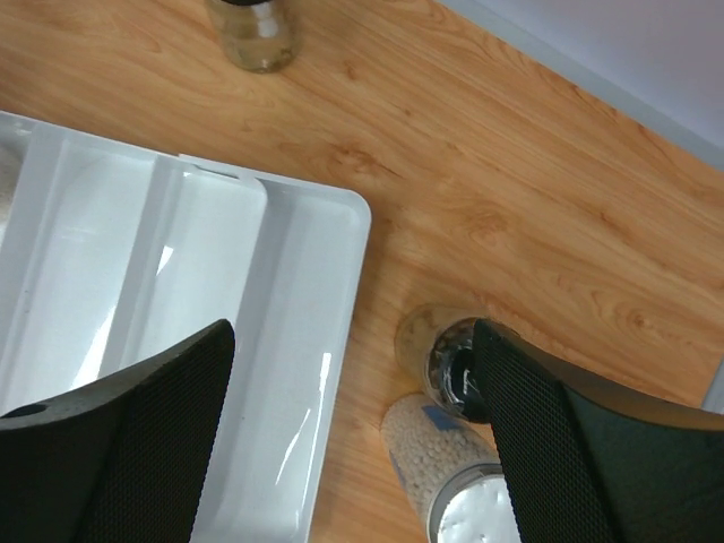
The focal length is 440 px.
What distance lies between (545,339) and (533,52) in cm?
24.4

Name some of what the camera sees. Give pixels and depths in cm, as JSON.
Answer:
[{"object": "white-bead jar", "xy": [447, 470], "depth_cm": 21.8}, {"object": "black-capped bottle", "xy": [256, 28], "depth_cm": 28.3}, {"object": "black-capped jar", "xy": [436, 351], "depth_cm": 25.4}, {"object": "tray", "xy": [284, 283], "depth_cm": 33.5}]

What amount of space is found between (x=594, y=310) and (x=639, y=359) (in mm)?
59

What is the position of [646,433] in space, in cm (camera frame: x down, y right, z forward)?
(2.3, 4.1, 6.1)

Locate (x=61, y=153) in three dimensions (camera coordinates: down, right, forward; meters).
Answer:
(-0.085, -0.216, 0.317)

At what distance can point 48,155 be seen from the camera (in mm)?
316

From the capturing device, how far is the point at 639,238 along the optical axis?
371 millimetres

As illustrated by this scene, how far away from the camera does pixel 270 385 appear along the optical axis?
0.33 meters

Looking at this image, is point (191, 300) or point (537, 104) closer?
point (191, 300)

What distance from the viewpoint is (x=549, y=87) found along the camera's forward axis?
36.6 cm

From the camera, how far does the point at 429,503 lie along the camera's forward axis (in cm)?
21.2

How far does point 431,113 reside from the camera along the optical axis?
354mm

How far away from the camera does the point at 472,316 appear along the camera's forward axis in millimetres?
264

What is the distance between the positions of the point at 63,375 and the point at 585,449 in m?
0.35

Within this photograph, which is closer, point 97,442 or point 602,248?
point 97,442

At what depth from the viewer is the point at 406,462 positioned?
10.28 inches

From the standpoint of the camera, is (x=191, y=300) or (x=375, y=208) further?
(x=375, y=208)
